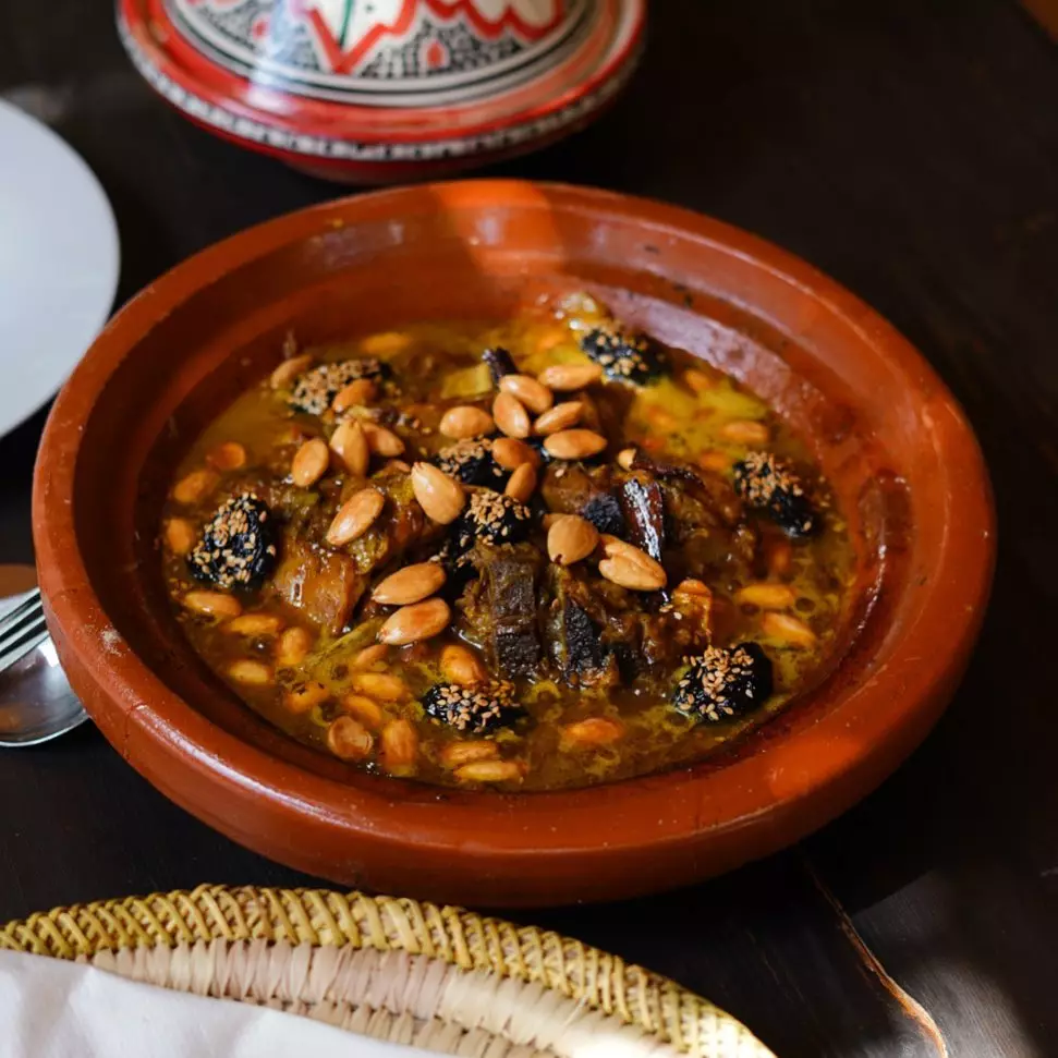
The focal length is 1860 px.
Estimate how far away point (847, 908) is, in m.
0.517
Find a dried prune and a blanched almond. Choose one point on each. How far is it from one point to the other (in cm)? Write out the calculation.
Dried prune: at (473, 706), depth ≈ 51.6 cm
Blanched almond: at (410, 584), depth ≈ 54.0 cm
Offset across the image ≈ 3.8 cm
Depth offset = 54.0 − 51.6 = 2.4 cm
Distance = √(offset across the image² + depth offset²) = √(3.8² + 2.4²) = 4.5 cm
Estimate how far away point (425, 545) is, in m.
0.556
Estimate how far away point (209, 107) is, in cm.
67.0
